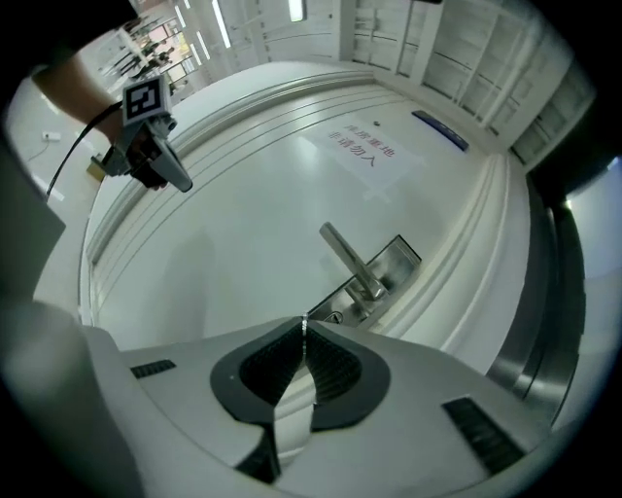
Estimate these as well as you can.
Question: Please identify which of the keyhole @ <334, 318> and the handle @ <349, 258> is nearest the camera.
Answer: The handle.

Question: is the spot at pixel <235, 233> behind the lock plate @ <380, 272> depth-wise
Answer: Yes.

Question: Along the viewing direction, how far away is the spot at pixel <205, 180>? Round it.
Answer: About 0.36 m.

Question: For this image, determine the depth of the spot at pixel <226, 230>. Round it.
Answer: About 0.30 m.

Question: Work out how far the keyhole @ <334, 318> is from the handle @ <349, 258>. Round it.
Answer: About 0.11 m.

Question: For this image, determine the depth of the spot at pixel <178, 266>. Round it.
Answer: About 0.28 m.

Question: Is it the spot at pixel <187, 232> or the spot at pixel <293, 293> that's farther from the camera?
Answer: The spot at pixel <187, 232>.

